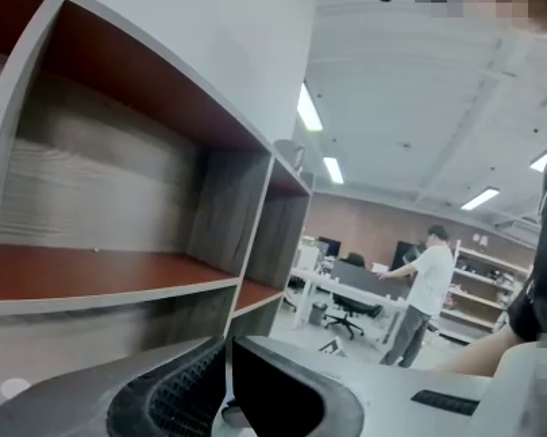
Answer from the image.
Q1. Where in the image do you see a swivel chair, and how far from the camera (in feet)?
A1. [339, 320], 9.5 ft

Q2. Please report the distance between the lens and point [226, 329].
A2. 1.0 ft

